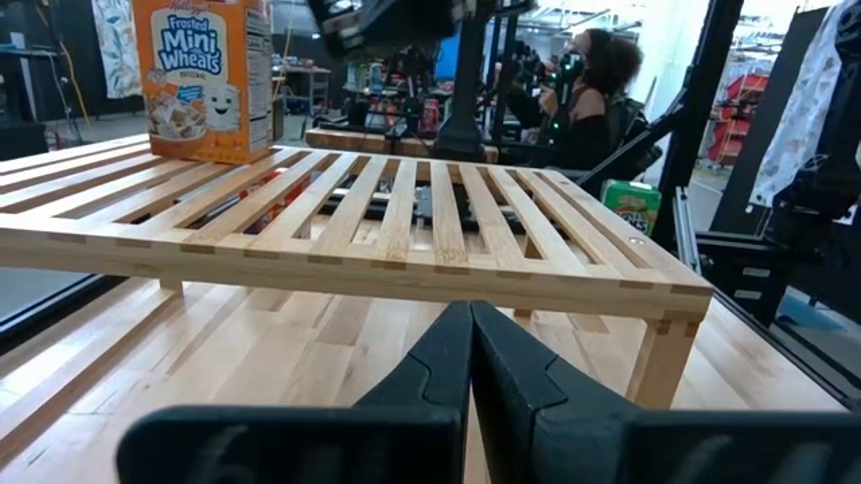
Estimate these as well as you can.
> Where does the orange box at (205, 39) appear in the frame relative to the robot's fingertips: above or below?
Above.
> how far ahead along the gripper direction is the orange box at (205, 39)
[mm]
About 223 mm.
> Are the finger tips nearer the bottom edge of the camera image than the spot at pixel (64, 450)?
No.
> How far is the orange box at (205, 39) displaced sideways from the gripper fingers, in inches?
6.5 in left.
